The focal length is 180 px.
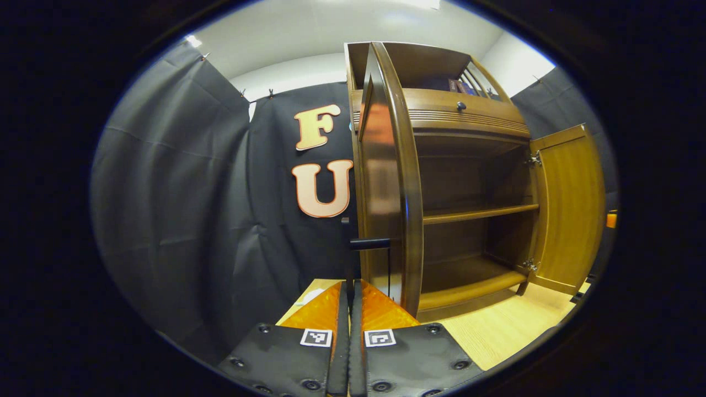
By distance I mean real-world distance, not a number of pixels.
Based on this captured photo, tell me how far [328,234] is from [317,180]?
33.7 cm

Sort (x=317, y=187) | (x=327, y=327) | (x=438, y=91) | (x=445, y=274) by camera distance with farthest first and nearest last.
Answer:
(x=317, y=187) → (x=445, y=274) → (x=438, y=91) → (x=327, y=327)

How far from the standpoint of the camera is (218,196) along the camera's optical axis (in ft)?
2.210

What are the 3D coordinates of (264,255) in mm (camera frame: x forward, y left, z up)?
(876, 504, -346)

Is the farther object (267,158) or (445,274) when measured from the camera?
(267,158)

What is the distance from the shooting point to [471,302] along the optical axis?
1.309ft

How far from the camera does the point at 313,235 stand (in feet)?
3.155

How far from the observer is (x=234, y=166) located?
805 mm

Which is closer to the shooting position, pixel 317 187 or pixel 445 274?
pixel 445 274

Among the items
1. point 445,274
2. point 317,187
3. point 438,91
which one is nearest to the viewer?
point 438,91

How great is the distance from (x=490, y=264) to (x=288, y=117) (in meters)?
1.420

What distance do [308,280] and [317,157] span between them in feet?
2.807

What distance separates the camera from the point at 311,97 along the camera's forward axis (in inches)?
37.12

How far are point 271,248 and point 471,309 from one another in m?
1.024

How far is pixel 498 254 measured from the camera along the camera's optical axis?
1.779ft

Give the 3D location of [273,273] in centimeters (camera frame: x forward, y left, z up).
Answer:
(88.8, 46.5, -47.9)

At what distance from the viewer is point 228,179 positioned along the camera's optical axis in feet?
2.457

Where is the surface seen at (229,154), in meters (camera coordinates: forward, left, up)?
(0.759, 0.670, 0.291)

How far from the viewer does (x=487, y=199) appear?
2.119 ft

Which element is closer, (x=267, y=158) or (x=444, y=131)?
(x=444, y=131)

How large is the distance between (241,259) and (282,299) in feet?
1.265

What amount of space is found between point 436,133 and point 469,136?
0.099m

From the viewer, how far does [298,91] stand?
0.962 metres
